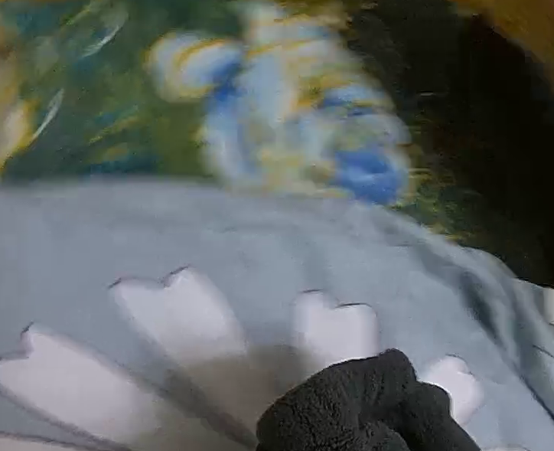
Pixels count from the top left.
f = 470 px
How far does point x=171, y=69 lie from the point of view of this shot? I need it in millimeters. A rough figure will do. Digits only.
255
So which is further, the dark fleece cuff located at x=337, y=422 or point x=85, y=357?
point x=85, y=357
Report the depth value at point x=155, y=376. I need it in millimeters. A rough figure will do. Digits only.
134
